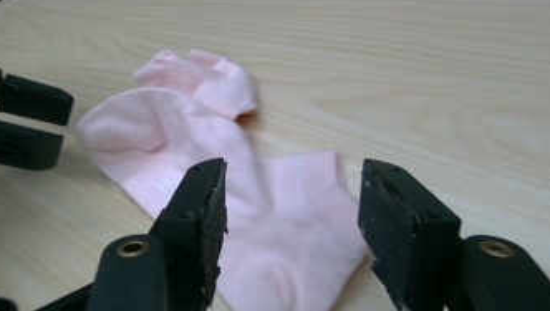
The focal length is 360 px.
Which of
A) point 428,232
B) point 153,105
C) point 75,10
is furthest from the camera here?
point 75,10

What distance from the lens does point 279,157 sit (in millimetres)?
208

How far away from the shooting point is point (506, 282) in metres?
0.061

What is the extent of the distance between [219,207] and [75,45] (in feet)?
1.113

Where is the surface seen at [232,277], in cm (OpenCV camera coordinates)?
(-2.0, 5.9, 17.1)

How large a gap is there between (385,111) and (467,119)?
1.69 inches

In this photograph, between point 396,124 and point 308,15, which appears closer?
point 396,124

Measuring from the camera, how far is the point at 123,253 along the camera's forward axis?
66 millimetres

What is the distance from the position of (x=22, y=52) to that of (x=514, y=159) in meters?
0.442

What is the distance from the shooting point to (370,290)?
0.509 ft

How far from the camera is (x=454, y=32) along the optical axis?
0.780ft

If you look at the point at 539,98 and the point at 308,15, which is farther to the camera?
the point at 308,15

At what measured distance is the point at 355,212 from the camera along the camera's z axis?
178mm

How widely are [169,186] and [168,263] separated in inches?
5.82

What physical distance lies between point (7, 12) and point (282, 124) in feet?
1.443

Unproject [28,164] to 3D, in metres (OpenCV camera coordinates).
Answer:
(-0.136, 0.005, 0.193)

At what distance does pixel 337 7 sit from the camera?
28.3 centimetres

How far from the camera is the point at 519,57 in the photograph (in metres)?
0.213

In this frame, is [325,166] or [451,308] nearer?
[451,308]

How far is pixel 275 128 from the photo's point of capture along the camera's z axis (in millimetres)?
223

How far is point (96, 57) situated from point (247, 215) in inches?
9.33

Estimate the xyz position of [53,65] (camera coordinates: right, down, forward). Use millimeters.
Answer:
(-211, -86, 337)

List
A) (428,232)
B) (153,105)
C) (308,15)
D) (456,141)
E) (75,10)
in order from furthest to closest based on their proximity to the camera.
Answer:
(75,10), (308,15), (153,105), (456,141), (428,232)
